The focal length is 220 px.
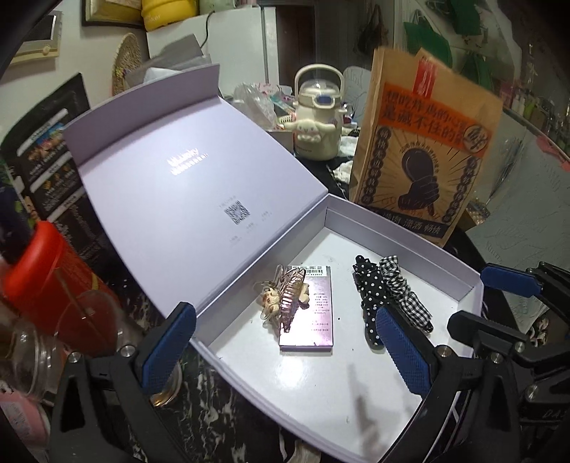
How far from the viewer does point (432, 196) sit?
212 millimetres

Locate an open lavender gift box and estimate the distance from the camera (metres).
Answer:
[400, 231], 0.223 metres

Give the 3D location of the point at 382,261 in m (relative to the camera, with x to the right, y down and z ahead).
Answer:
(0.109, 0.023, 0.225)

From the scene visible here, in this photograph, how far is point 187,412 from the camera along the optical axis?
0.147 meters

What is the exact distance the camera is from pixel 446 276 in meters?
0.205

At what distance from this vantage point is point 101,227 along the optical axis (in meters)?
0.207

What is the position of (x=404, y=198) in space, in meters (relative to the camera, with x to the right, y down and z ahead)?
(0.143, -0.051, 0.229)

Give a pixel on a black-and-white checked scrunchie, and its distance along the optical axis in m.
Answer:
(406, 295), 0.191 m

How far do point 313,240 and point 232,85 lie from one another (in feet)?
2.555

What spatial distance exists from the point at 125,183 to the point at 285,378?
245 millimetres

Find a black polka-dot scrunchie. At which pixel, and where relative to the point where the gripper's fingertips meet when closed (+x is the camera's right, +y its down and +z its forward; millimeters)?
(370, 295), offset (88, 21, 74)

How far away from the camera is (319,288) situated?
21.9 cm

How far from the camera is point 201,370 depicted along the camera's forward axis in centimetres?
18.0

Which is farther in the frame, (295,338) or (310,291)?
(310,291)

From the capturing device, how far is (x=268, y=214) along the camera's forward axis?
0.714 feet

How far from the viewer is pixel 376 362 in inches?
6.95

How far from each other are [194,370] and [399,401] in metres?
0.206

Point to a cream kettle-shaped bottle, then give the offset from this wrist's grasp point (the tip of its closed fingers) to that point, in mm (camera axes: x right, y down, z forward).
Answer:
[316,118], offset (59, -254, 212)

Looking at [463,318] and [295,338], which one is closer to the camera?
[463,318]

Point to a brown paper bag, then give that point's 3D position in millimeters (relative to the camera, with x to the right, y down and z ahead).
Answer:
(423,153), at (149, -93, 185)

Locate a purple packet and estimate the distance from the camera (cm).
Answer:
(314, 313), 20.1 cm

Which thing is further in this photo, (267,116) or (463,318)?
(267,116)

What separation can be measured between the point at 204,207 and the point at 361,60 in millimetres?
2550
